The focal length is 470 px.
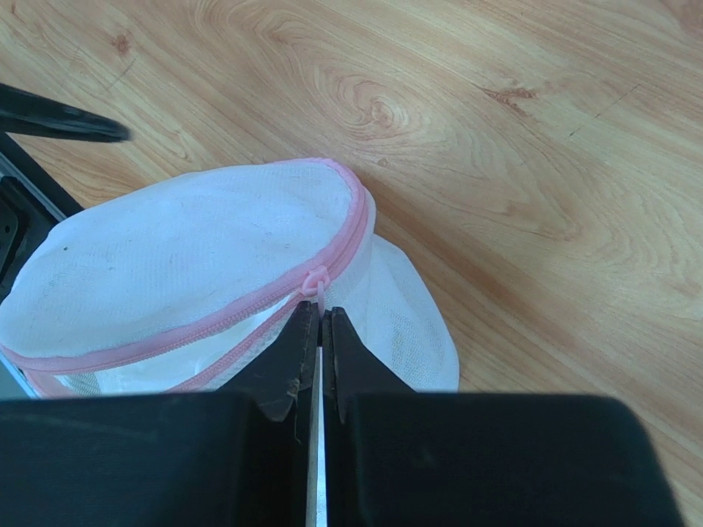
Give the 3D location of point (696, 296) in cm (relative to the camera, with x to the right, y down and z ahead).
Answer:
(14.0, 1.3, 19.9)

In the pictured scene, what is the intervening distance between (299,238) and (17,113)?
0.09 m

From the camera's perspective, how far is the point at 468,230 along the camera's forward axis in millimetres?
232

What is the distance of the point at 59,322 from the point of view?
0.15m

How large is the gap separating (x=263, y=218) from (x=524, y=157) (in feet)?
0.42

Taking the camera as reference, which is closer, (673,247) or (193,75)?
(673,247)

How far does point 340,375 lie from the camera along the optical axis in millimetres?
87

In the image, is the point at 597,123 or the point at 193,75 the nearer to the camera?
the point at 597,123

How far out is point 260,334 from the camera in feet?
0.48

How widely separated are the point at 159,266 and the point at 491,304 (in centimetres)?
15.2

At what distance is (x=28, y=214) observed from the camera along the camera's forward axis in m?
0.36

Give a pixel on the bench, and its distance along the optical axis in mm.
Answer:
(578, 165), 213 mm

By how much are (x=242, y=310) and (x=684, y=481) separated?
19.7 centimetres

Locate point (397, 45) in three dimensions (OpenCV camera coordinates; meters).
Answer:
(0.023, -0.112, 0.242)

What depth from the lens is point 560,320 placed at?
0.715 ft

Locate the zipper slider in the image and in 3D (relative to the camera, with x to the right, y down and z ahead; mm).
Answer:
(311, 282), at (-12, 6, 140)

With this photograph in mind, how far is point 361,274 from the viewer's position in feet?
0.55

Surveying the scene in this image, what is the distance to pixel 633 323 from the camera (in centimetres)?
20.7

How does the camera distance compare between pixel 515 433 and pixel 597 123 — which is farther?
pixel 597 123
